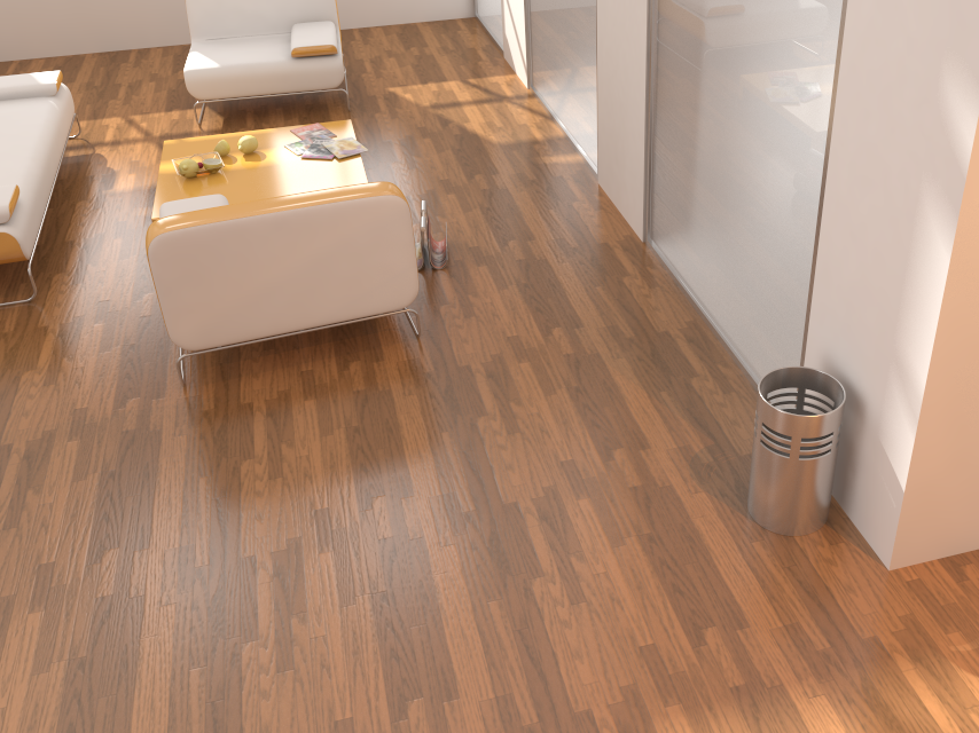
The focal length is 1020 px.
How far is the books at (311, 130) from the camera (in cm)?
553.8
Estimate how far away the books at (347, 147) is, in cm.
533.1
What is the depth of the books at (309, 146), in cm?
539.4
